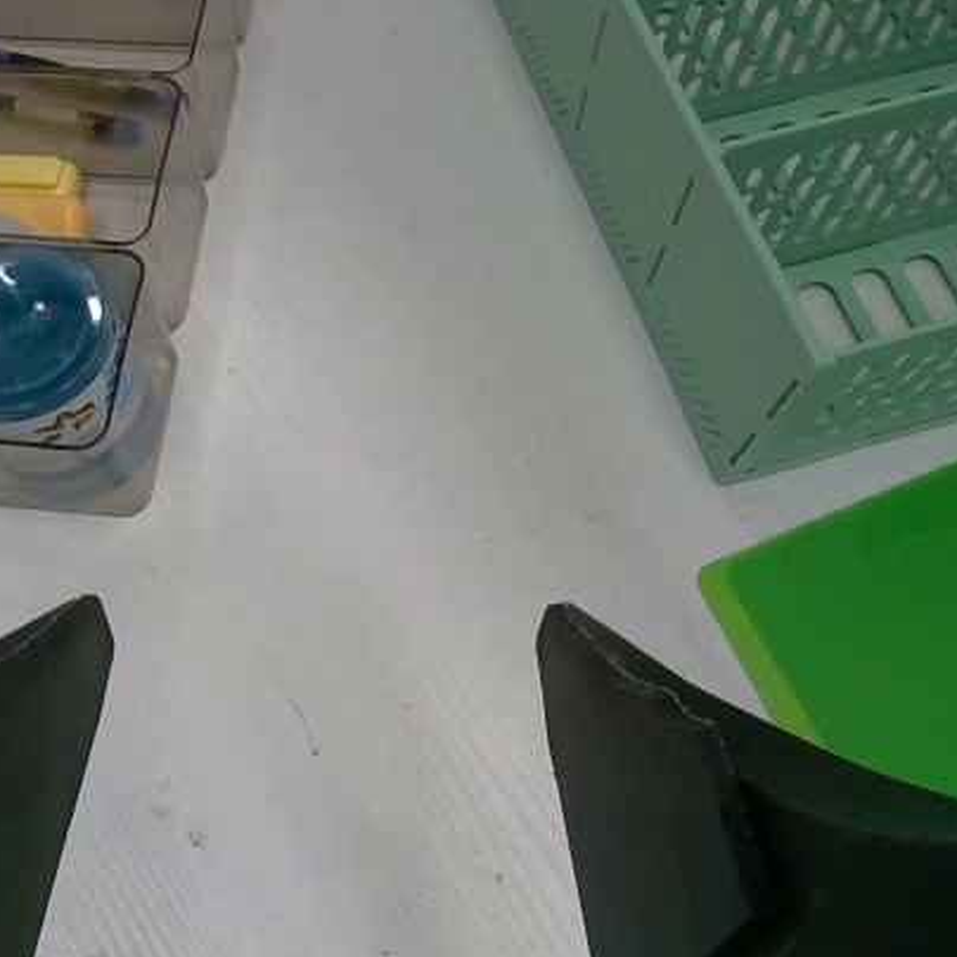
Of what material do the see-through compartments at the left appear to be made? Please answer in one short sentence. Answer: They appear to be made of transparent, slightly tinted plastic.
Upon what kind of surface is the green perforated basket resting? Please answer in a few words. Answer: A scuffed, whitish flat surface
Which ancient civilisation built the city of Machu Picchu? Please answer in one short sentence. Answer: Machu Picchu was built by the Inca civilisation.
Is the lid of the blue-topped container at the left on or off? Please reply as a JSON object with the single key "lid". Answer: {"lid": "on"}
gripper to the tray @ (953, 617): go left or go right? Answer: right
